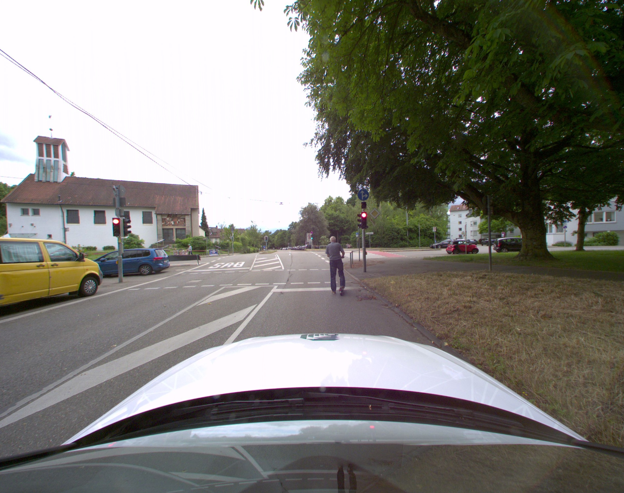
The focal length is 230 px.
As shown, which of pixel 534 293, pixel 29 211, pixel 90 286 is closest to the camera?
pixel 534 293

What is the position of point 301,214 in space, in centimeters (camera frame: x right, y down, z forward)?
(-349, -689, 5379)

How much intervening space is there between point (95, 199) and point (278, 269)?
4358 centimetres

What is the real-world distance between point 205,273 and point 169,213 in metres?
34.6

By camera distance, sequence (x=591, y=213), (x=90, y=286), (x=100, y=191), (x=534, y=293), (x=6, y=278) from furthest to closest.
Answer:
(x=100, y=191) > (x=591, y=213) > (x=90, y=286) > (x=6, y=278) > (x=534, y=293)

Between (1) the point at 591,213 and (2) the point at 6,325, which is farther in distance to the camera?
(1) the point at 591,213

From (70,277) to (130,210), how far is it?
42.4 m

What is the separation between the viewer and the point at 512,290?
16.8 ft

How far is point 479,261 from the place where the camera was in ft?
43.7

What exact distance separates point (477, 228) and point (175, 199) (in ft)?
247

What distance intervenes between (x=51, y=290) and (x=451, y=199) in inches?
767

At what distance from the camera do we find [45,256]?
6.63 metres

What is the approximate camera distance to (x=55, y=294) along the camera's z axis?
270 inches

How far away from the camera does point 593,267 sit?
8.48 meters

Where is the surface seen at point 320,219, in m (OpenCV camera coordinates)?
(0.90, -5.92, 54.14)

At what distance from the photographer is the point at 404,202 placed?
1644cm

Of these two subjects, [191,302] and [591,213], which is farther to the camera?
[591,213]

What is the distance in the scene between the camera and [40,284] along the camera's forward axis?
640cm

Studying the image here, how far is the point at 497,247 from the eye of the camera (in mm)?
24539

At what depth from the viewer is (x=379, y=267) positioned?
14.0 meters

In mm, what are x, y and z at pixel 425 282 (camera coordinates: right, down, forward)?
(3202, 1086, 6851)

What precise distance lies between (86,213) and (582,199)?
58.2m

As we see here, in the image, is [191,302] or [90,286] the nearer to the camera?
[191,302]
